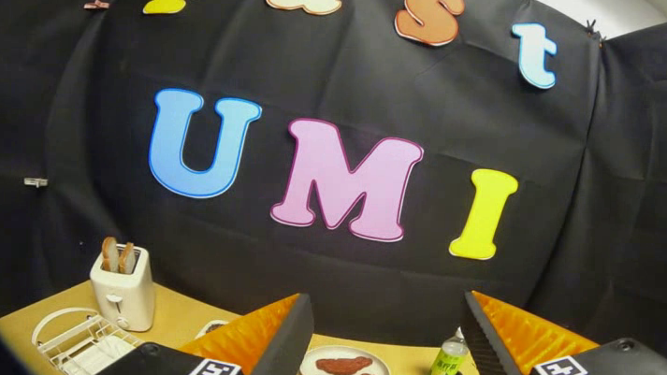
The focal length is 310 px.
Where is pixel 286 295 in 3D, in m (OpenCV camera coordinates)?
(-0.140, 0.341, 0.796)

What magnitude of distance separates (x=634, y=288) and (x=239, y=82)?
4.262 feet

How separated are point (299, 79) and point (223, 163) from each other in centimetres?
31.9

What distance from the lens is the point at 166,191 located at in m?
0.781

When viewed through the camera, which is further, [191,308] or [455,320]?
[455,320]

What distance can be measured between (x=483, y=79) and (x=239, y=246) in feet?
2.857

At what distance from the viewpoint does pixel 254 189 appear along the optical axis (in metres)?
0.779

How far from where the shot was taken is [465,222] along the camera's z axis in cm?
79.4

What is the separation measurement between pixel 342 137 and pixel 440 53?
1.282ft

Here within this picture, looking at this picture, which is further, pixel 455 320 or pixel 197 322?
pixel 455 320

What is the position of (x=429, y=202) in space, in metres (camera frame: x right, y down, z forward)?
(0.254, 0.047, 0.785)

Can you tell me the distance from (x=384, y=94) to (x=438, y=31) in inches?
11.39

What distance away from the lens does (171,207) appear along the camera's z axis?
785 millimetres

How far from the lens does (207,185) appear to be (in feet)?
2.554

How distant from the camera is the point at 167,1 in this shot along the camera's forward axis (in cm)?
69.8

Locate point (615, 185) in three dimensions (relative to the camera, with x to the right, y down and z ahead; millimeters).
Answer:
(872, 7, 663)

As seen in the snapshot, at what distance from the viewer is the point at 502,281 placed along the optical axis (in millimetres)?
817

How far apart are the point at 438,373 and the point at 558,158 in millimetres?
807

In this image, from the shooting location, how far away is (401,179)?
0.777m

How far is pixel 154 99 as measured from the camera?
0.754 m
